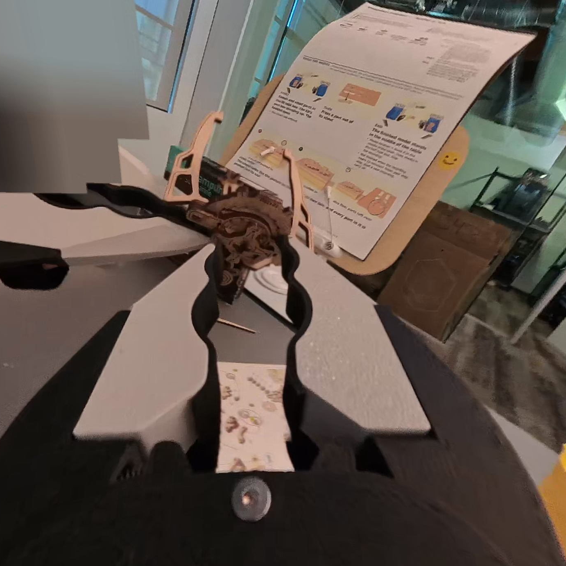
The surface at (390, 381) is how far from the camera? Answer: Maybe 3.0 in.
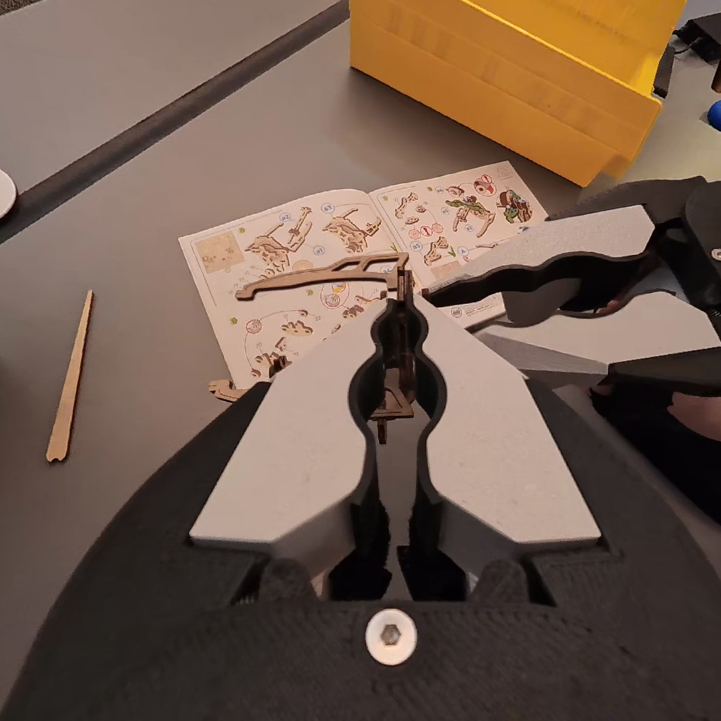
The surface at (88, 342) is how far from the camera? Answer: Maybe 10.8 in.
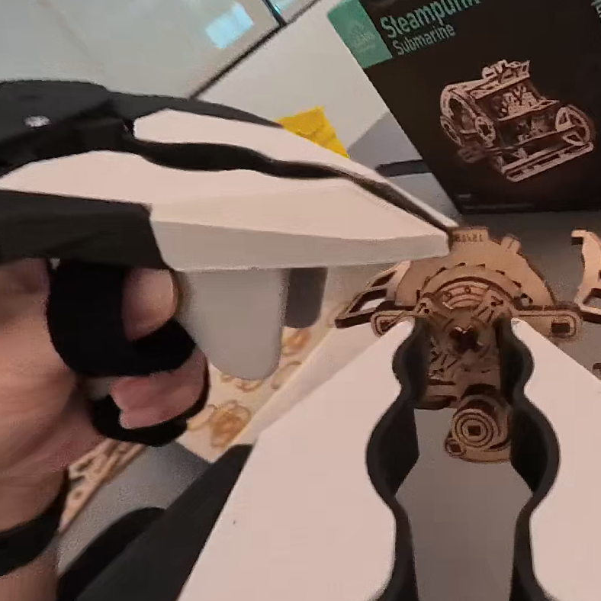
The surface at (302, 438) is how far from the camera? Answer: Maybe 3.8 in.
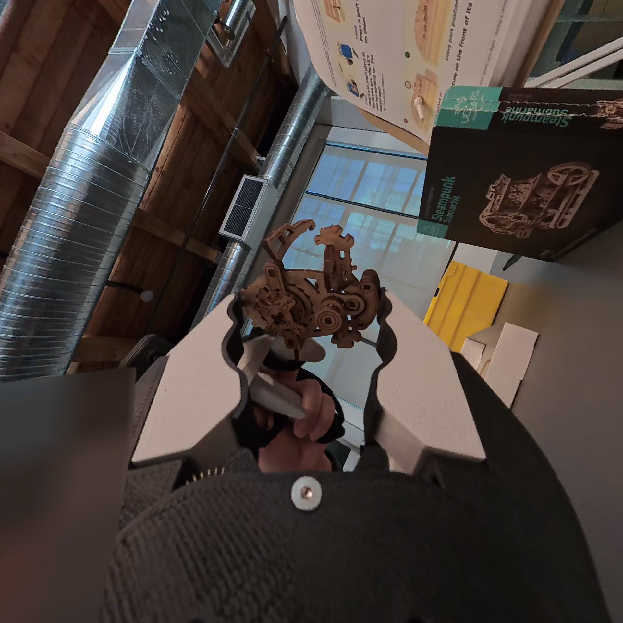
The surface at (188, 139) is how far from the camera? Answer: Maybe 102.6 in.
